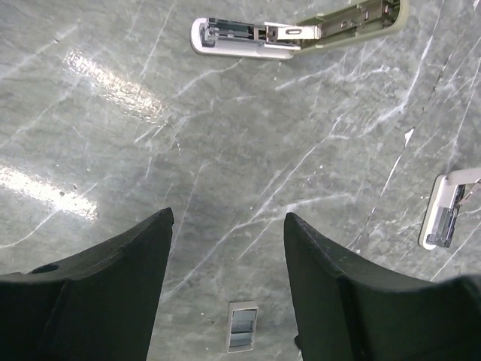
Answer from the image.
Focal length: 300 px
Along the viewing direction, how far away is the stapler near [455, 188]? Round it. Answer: The camera sees the stapler near [455, 188] at a depth of 0.38 m.
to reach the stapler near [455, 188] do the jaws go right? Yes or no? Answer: Yes.
